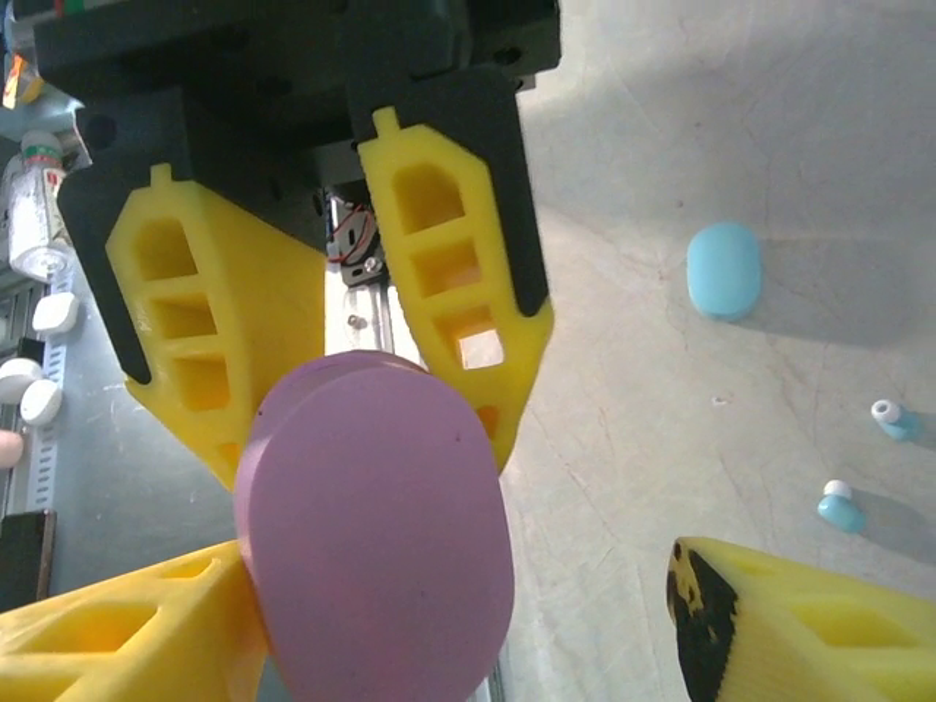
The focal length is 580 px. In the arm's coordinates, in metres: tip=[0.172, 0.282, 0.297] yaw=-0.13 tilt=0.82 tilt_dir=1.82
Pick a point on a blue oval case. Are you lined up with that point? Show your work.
Blue oval case: pixel (723, 263)
Spot straight below the gripper: (470, 569)
Error right in the picture: about 0.064 m
Error up in the picture: about 0.155 m
Picture right, in the arm's axes = (cos(yaw), sin(yaw)) = (cos(-0.13), sin(-0.13)) = (0.992, -0.130)
Picture up, in the arm's axes = (-sin(yaw), cos(yaw)) = (0.130, 0.992)
Move = error right * picture right + error up * picture up = 0.064 * (0.992, -0.130) + 0.155 * (0.130, 0.992) = (0.084, 0.145) m
Goal = tip + move = (0.172, 0.282) + (0.084, 0.145) = (0.256, 0.427) m
Distance to move = sqrt(0.084^2 + 0.145^2) = 0.168 m
Lined up (within 0.02 m)? 0.168 >= 0.02, so no
